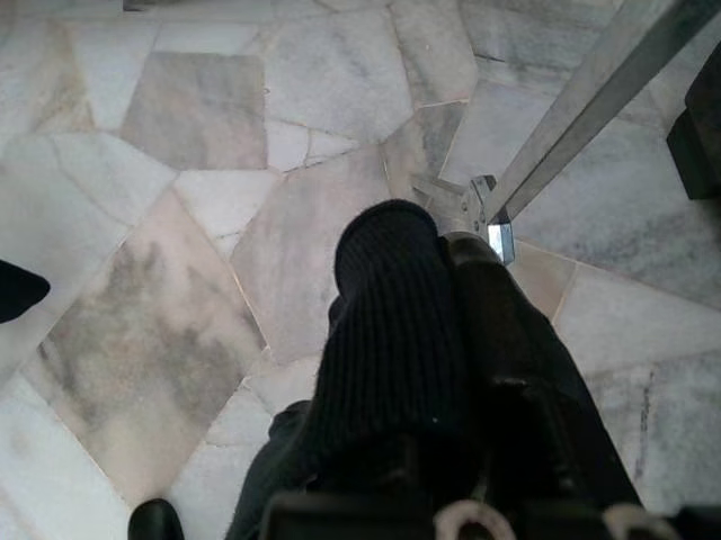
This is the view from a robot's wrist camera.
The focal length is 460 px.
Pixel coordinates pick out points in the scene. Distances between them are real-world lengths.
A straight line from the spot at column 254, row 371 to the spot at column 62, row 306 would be 0.34 m long.
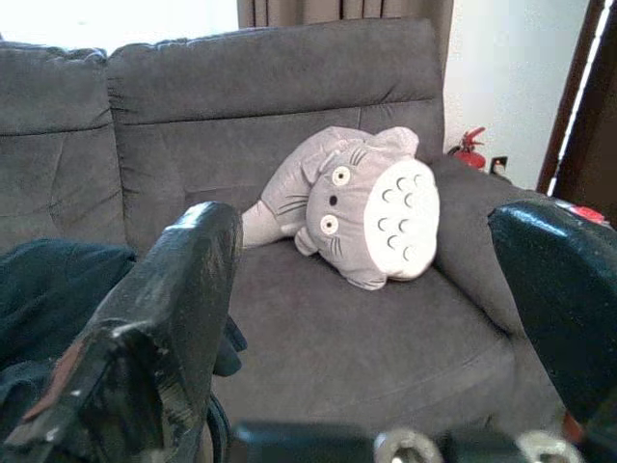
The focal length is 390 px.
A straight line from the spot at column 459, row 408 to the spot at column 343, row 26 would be 0.93 m long.
